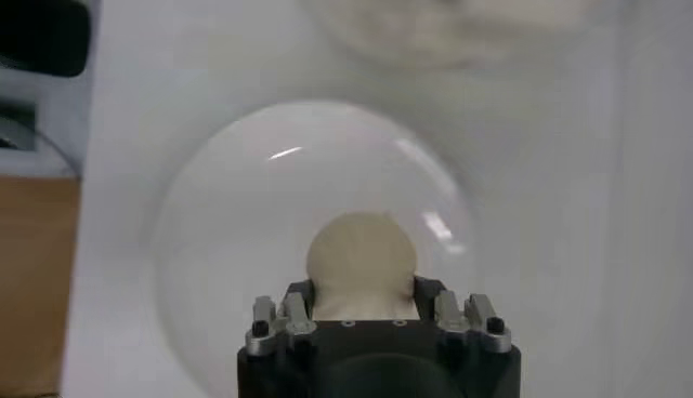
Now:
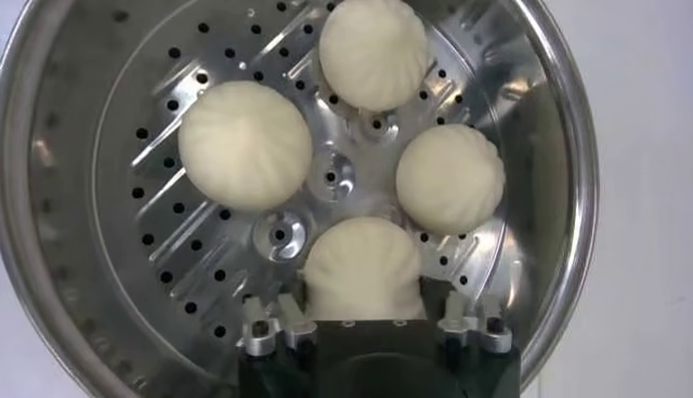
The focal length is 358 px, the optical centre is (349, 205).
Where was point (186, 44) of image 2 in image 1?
out of view
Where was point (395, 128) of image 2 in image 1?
out of view
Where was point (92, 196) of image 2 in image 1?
out of view
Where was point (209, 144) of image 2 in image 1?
out of view
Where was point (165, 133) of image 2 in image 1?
out of view
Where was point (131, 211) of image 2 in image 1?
out of view
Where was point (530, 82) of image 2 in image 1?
out of view
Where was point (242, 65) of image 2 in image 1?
out of view
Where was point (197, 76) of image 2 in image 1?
out of view
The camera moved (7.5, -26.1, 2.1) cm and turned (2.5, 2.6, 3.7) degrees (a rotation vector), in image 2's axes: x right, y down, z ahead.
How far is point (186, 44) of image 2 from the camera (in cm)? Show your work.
Same point in image 1: out of view, so can't triangulate
Depth by eye: about 22.3 cm
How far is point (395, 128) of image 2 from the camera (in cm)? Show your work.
Same point in image 1: out of view, so can't triangulate
Depth by eye: about 25.3 cm
